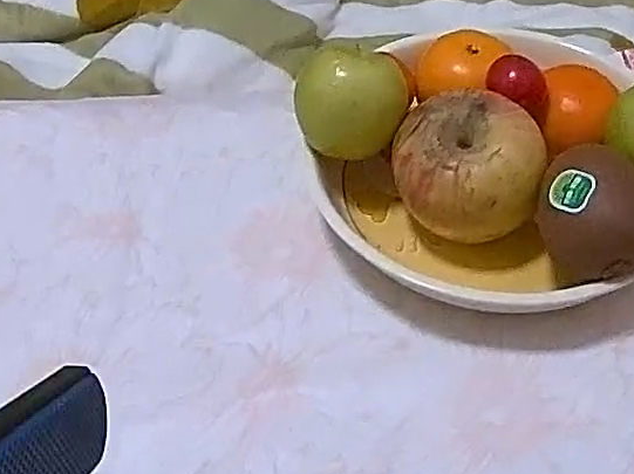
Measuring horizontal pixel position from the image's left edge, is the green apple located at (353, 95) farther from that edge than the small red fruit located at (516, 80)?
=> No
Rotate the picture 270 degrees clockwise. Does the small red fruit located at (516, 80) end up above or below the green apple located at (353, 95)?
=> Above
